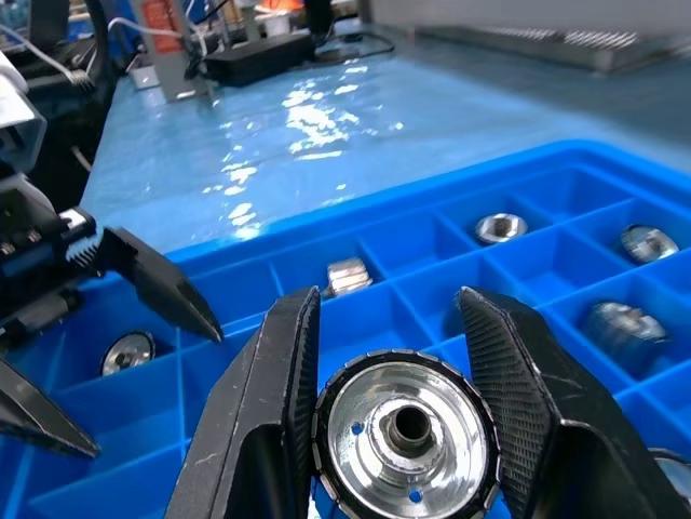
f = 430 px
The spot at x=157, y=137 appears at a camera distance of 60.7 centimetres.
The spot at x=417, y=217 lies at roughly 25.1 centimetres from the camera.
The additional distance from the camera to the spot at x=369, y=208, beyond the spot at x=482, y=366, is 14.6 centimetres.
Measured from the camera, the spot at x=435, y=235 is 25.9 centimetres away.
The depth of the spot at x=72, y=429 is 14.2 centimetres.
The camera's distance to the spot at x=576, y=438 comes out to 6.1 centimetres.
The distance separating the spot at x=369, y=208 and the spot at x=72, y=429 is roughly 16.9 centimetres.
Measured in 3D, the distance from the spot at x=482, y=366 to the spot at x=576, y=438 is 3.3 centimetres.
